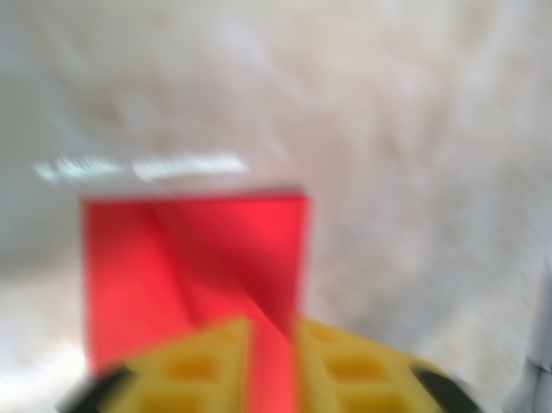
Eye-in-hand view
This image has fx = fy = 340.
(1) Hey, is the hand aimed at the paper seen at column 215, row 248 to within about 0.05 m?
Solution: yes
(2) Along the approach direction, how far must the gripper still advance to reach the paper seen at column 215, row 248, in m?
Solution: 0.047 m
